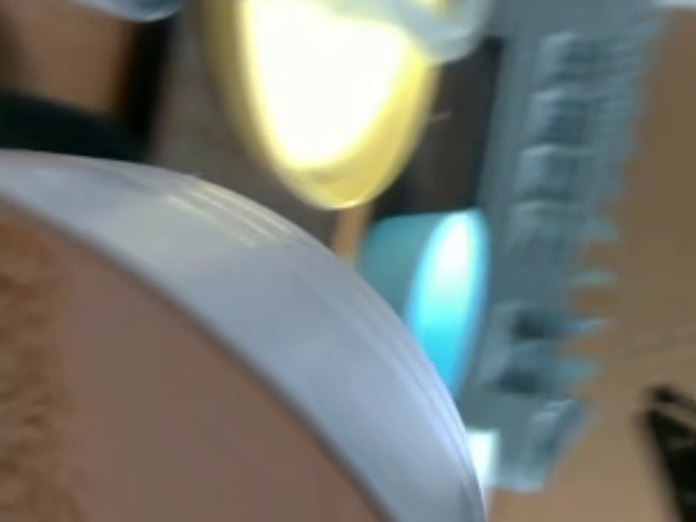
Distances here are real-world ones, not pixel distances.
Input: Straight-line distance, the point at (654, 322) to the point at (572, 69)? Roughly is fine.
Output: 0.60m
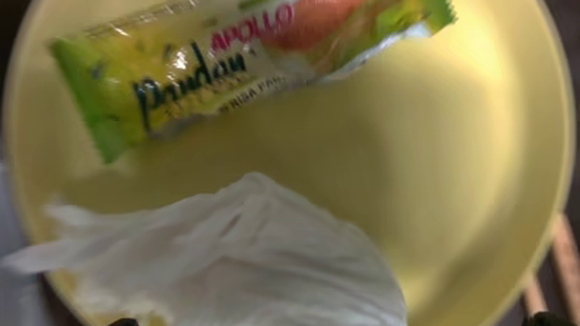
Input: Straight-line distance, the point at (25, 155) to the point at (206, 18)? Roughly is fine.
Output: 0.07m
